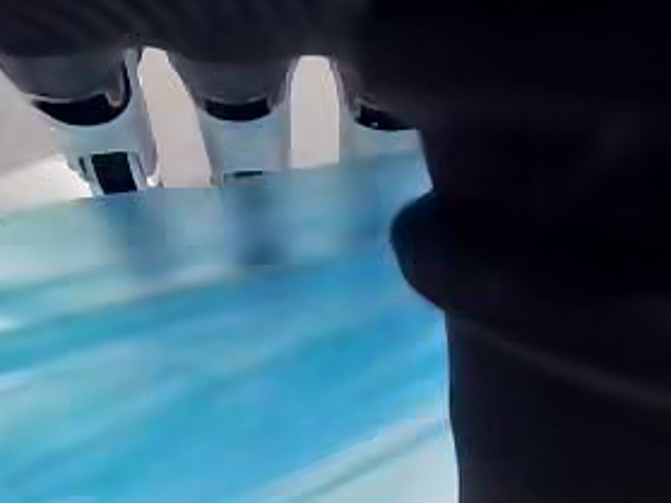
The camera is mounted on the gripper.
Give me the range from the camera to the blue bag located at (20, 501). The z-distance from the camera to the blue bag located at (20, 501) is 5.9 inches.
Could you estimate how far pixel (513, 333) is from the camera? By my estimate, pixel (513, 333) is 2.4 inches from the camera.
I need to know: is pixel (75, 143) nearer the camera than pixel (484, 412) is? No
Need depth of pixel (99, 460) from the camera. In this image, the depth of pixel (99, 460) is roughly 6.0 inches.
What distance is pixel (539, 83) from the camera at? Seen from the camera, pixel (539, 83) lies at a depth of 2.2 inches.
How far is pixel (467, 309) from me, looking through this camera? The distance from the camera to pixel (467, 309) is 2.5 inches.
